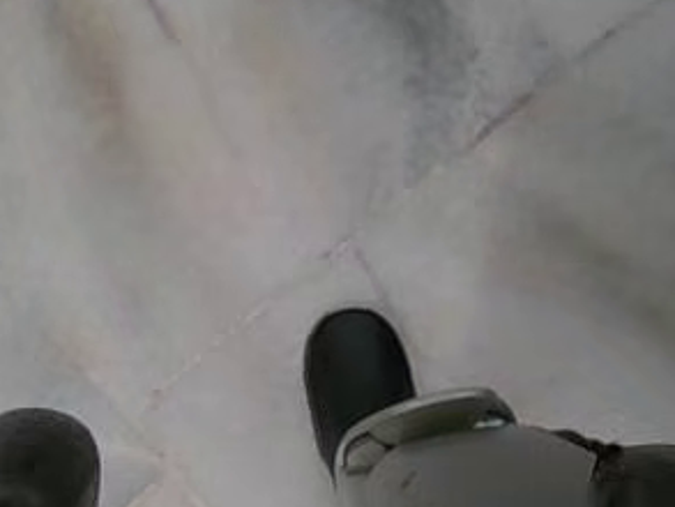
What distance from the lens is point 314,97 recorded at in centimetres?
64.7

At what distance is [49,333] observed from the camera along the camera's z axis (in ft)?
2.049

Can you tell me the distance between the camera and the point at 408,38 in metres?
0.653

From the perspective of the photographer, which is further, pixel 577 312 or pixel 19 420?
pixel 577 312

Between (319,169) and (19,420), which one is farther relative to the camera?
(319,169)

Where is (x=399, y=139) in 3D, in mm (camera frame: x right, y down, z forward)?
(40, -75, 647)

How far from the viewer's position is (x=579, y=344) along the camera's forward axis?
2.109 feet

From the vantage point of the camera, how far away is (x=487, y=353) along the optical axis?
63.9 cm

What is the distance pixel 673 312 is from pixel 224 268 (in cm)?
30.4

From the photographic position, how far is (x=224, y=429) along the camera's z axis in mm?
625

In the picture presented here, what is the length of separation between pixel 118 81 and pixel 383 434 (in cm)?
36.8

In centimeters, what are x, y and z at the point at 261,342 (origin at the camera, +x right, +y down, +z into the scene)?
(-5.2, 6.1, 63.1)

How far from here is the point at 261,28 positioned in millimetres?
649

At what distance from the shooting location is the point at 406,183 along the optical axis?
0.645 meters

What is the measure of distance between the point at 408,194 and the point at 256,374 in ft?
0.519

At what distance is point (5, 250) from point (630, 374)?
432 mm

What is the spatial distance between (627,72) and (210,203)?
292mm

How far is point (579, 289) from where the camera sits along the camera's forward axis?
646 mm

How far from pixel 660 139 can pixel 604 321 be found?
127 millimetres

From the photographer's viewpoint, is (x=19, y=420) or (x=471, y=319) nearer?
(x=19, y=420)

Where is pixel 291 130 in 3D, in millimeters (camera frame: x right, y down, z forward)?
(-32, -81, 644)
